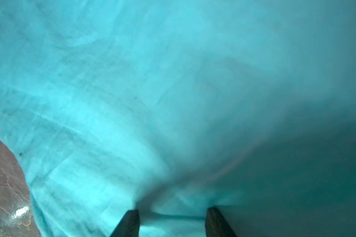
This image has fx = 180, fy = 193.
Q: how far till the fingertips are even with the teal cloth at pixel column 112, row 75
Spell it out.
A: Thirty-two millimetres.
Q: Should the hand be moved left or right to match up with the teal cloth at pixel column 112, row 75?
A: Left.
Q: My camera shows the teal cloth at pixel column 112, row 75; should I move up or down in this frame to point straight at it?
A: Up.
